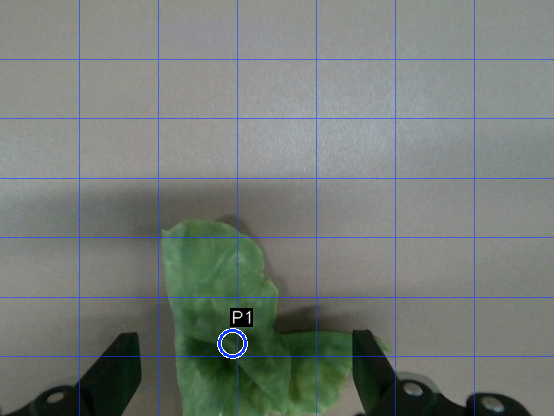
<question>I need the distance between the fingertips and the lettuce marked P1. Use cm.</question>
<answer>0.9</answer>
